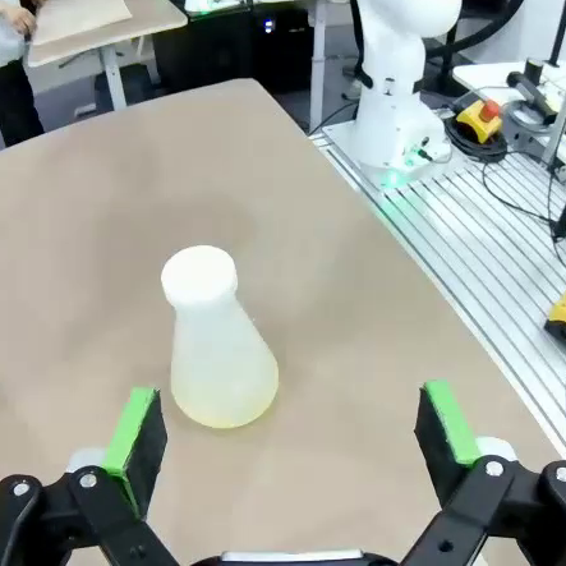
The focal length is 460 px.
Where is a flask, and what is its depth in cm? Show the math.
Position in the image: (219, 357)
Edge pixels: (173, 340), (258, 333)
Apparent size = sqrt((258 - 173)^2 + (340 - 333)^2) = 85 px
True size ≈ 6.9 cm
Depth = focal length * true size / apparent size = 460 * 6.9 / 85 = 37.3 cm
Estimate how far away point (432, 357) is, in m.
0.459
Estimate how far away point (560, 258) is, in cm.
73.6
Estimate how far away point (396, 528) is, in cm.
34.5
